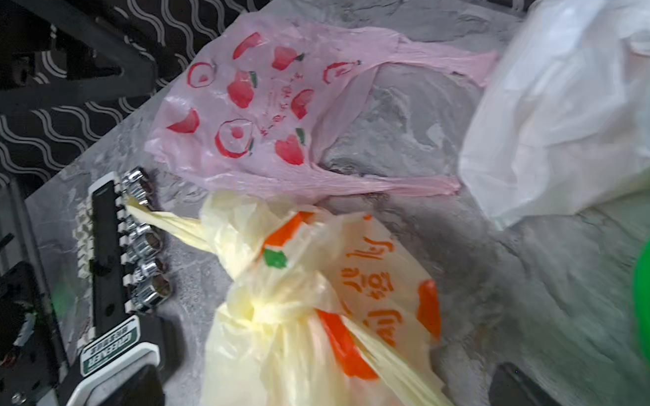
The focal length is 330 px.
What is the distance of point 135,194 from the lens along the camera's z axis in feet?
1.557

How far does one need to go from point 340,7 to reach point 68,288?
59.0 cm

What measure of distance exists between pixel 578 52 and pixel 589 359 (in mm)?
221

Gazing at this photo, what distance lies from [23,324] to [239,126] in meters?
0.349

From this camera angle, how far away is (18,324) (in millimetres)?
405

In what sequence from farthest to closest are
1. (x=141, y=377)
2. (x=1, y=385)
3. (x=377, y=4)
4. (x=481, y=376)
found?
(x=377, y=4), (x=1, y=385), (x=481, y=376), (x=141, y=377)

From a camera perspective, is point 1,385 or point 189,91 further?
point 189,91

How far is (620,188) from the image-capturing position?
10.77 inches

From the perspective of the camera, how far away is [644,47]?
0.728 ft

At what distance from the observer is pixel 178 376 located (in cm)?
34.9

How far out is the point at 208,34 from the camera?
693 millimetres

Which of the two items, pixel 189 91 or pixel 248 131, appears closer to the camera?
pixel 248 131

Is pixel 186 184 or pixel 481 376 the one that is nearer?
pixel 481 376

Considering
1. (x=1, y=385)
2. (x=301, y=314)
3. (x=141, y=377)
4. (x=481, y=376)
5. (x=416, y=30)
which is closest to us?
(x=141, y=377)

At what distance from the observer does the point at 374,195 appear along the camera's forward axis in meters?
0.392

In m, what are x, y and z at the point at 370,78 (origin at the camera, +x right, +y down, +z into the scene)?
(0.066, -0.170, 0.481)

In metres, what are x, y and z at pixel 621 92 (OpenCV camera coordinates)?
(0.206, -0.071, 0.226)

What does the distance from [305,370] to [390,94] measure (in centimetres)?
38.2

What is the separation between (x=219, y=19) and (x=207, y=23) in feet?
0.094

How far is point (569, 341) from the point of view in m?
0.276

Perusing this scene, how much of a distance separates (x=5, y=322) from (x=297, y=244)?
0.428 m

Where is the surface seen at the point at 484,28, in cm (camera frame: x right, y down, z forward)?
(23.3, -23.7, 47.7)

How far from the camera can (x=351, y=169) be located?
422mm
